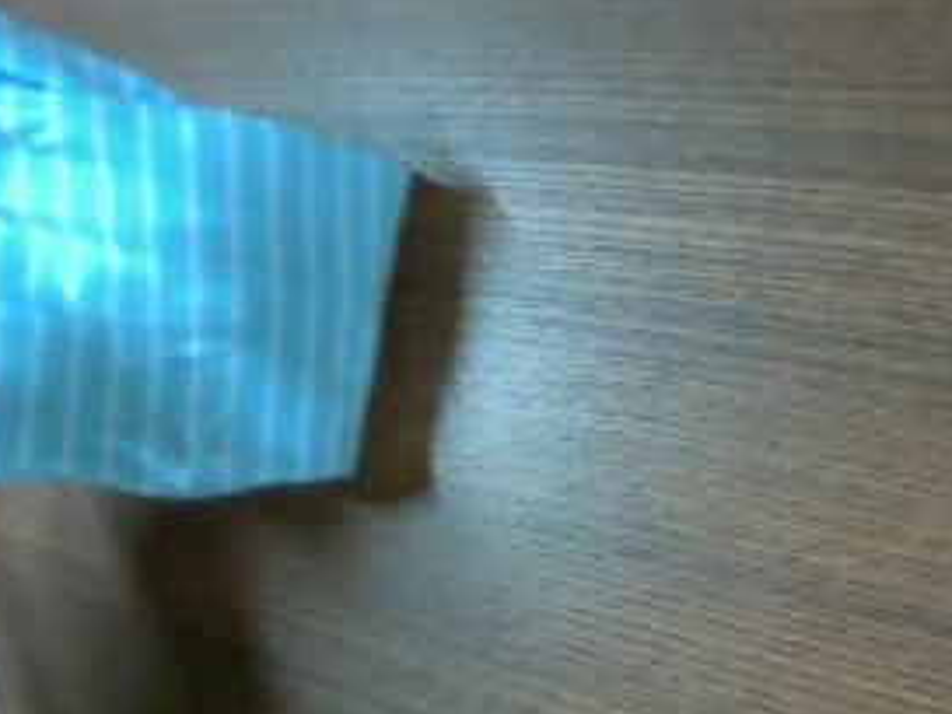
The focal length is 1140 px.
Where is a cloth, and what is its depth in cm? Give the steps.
Pixel: (141, 358)
Endpoints: (41, 479), (119, 66)
Span in the image = √((119 - 41)² + (479 - 66)²) = 420 px
Real span ≈ 10.8 cm
Depth = focal length × real span / span in the image = 1140 × 10.8 / 420 = 29.3 cm
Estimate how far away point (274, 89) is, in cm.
37.1
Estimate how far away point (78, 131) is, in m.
0.28
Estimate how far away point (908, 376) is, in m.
0.26
